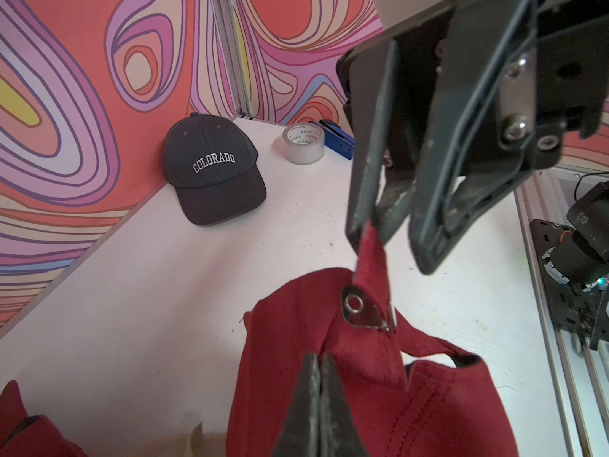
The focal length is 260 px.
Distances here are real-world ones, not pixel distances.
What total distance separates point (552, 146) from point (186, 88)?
0.688m

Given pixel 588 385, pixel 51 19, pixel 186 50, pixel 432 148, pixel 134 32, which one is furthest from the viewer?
pixel 186 50

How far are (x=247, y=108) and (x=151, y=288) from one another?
59.0 cm

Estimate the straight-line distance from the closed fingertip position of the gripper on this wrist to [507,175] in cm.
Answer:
10.3

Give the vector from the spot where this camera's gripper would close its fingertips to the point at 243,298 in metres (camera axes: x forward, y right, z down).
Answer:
(0.296, -0.095, 0.050)

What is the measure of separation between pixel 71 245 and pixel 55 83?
243mm

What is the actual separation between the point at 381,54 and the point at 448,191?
65 mm

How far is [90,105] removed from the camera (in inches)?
17.35

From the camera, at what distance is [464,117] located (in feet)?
0.254

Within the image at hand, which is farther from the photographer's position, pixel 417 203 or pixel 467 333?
pixel 467 333

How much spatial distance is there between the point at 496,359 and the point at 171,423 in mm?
406

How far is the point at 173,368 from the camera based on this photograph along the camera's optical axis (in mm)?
337

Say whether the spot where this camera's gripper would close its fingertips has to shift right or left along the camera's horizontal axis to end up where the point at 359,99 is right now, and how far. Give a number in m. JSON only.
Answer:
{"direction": "right", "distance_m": 0.019}

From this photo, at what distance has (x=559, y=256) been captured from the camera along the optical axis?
37.2cm

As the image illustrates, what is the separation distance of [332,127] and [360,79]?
55.5 centimetres

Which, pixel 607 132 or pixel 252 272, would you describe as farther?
pixel 607 132

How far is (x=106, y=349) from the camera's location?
357mm

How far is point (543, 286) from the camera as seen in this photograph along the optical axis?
382mm

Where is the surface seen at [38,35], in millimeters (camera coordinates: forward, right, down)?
(366, -367, -250)

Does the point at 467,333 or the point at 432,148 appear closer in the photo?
the point at 432,148

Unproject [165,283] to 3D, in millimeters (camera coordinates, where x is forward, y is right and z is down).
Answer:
(414, -219, 81)

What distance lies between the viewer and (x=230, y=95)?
29.50 inches

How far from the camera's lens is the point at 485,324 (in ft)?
1.154

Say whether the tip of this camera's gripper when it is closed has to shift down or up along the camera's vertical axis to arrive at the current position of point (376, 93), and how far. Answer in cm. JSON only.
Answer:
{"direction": "up", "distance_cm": 10.1}

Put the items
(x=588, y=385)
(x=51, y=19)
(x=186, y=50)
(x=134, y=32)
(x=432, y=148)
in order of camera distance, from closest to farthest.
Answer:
(x=432, y=148) → (x=588, y=385) → (x=51, y=19) → (x=134, y=32) → (x=186, y=50)

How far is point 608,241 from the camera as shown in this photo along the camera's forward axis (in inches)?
12.04

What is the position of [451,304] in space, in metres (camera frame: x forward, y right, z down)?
(0.372, 0.220, 0.105)
